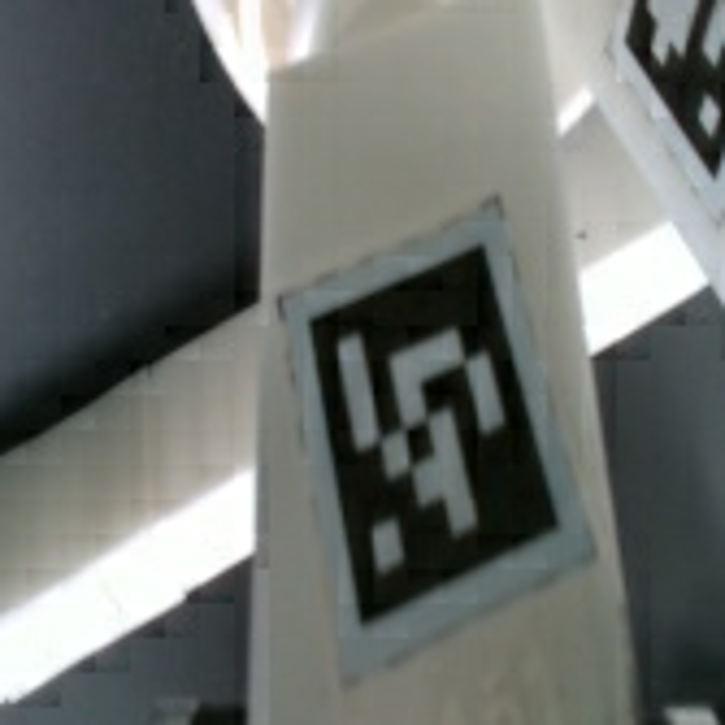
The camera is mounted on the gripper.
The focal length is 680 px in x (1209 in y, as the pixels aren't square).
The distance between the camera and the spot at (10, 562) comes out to 17.9 cm.
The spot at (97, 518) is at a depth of 17.7 cm.
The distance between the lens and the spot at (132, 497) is 17.6 cm.
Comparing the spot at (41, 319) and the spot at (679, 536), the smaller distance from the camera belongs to the spot at (41, 319).
